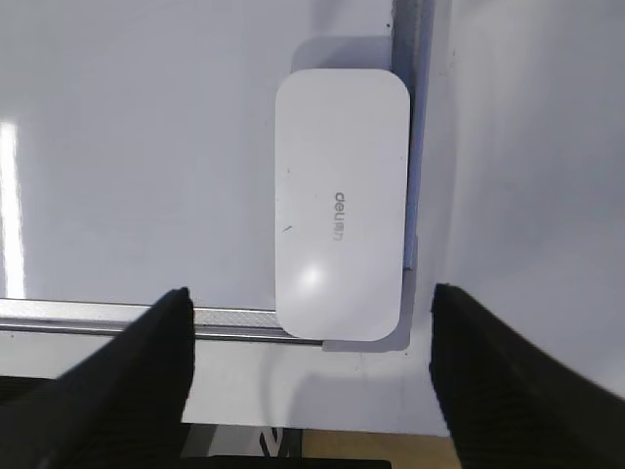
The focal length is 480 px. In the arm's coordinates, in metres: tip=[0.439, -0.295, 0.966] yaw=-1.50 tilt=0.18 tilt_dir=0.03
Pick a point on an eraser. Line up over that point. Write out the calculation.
Eraser: at (340, 205)
Spot straight below the gripper: (304, 216)
Error right in the image ≈ 0.017 m
Error up in the image ≈ 0.006 m
Image right, in the arm's axes = (cos(yaw), sin(yaw)) = (cos(-1.50), sin(-1.50)) = (0.071, -0.997)
Image up, in the arm's axes = (-sin(yaw), cos(yaw)) = (0.997, 0.071)
Move = error right × image right + error up × image up = 0.017 × (0.071, -0.997) + 0.006 × (0.997, 0.071) = (0.007, -0.017) m
New position = tip + move = (0.439, -0.295) + (0.007, -0.017) = (0.446, -0.312) m
Length of the move = √(0.007² + (-0.017)²) = 0.018 m
Lined up before the move (within 0.02 m)? 0.018 < 0.02, so yes
